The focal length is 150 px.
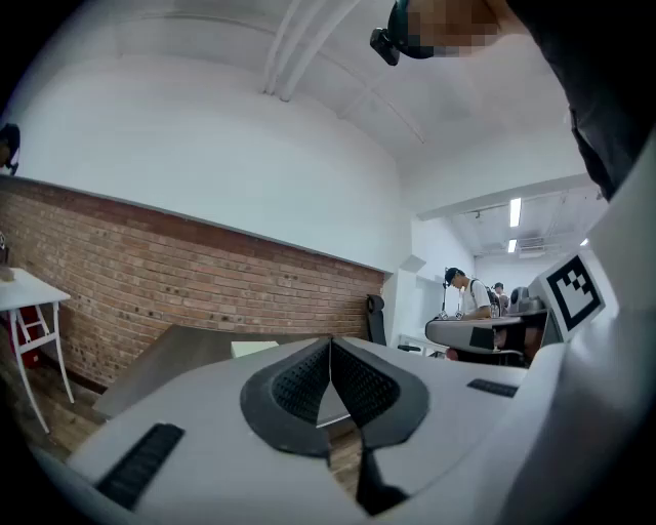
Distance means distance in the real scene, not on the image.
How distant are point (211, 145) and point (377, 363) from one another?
1.373 metres

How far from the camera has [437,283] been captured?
7.717ft

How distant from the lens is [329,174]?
1.278m

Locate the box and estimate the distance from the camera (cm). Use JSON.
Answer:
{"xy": [252, 348], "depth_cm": 64.9}

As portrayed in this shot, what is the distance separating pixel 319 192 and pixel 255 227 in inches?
23.27

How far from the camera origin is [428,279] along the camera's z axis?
6.971 ft

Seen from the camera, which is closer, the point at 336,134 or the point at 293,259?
the point at 293,259

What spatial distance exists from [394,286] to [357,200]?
99.7cm

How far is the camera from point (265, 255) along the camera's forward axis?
1.081 meters

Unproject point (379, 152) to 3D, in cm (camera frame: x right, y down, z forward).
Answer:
(69.4, -147.1, 177.9)

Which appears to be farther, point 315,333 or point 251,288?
point 315,333

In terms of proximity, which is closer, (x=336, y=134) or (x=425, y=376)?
(x=425, y=376)

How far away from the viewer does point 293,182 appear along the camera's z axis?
3.565 feet

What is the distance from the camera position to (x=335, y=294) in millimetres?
1382

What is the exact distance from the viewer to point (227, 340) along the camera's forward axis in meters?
0.752

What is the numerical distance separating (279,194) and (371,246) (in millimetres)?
961

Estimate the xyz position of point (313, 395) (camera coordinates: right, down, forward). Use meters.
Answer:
(-0.010, 0.087, 0.081)

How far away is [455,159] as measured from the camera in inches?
51.22
